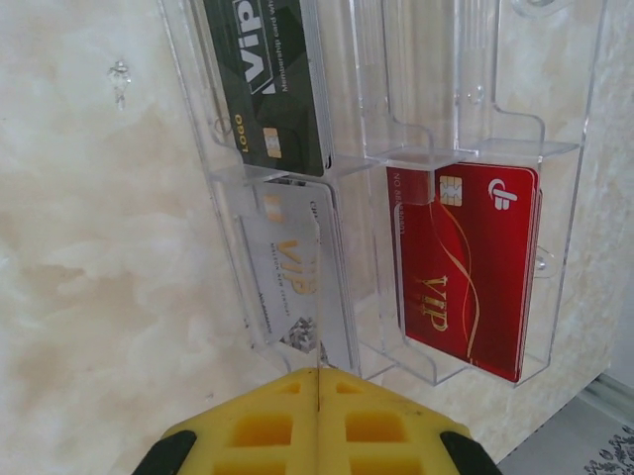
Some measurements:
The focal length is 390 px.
Which is farther out, the pale card located at 292,287 or the black card located at 267,79?
The pale card

Find the distance between the red card located at 466,267 and the camera.
~14.8 cm

gripper aperture needed for the red card located at 466,267?
~5.2 cm

Between the black card located at 267,79 and the red card located at 466,267, what's the distance?
~9.9 cm

